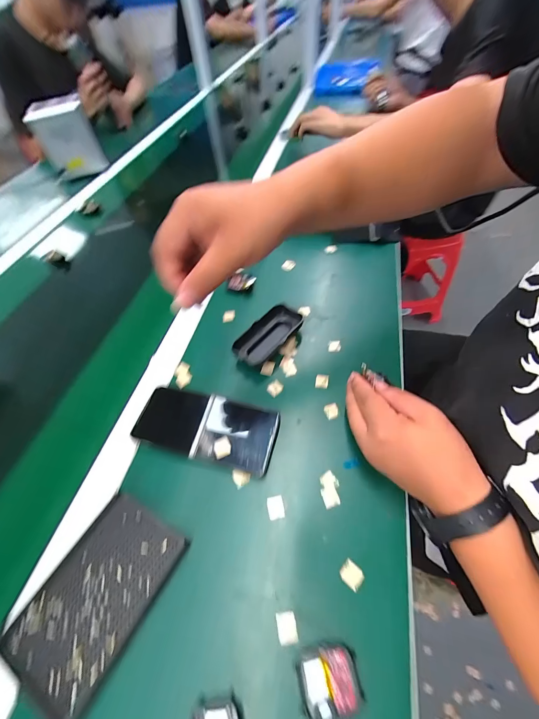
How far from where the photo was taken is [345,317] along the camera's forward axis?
586 millimetres

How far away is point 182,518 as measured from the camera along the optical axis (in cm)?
29.4

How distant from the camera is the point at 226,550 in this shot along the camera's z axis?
28.0 cm

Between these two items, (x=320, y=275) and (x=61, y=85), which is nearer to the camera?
(x=320, y=275)

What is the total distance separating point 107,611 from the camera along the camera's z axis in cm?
24.6

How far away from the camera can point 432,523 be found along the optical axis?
0.846 feet

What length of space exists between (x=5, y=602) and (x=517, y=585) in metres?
0.823

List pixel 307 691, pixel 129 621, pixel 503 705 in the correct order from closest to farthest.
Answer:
pixel 307 691
pixel 129 621
pixel 503 705

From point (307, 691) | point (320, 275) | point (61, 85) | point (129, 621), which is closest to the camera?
point (307, 691)

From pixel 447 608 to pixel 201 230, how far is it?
108.6 cm

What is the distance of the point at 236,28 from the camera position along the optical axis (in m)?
1.898

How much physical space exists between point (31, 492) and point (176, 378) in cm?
58.4

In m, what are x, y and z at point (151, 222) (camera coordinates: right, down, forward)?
(-0.572, -0.660, 1.413)

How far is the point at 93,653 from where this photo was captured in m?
0.231

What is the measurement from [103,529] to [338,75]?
160.0cm

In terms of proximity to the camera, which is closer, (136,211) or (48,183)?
(48,183)

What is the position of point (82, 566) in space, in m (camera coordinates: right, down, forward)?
(-0.170, 0.188, 0.266)

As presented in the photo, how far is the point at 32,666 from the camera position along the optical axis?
0.747 ft

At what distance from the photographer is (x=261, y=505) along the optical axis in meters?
0.307

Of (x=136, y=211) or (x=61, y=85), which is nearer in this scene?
(x=61, y=85)

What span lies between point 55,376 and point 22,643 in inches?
48.13

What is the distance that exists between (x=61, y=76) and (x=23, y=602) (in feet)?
4.417

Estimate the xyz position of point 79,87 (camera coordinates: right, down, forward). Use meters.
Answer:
(-0.600, -0.859, 0.925)
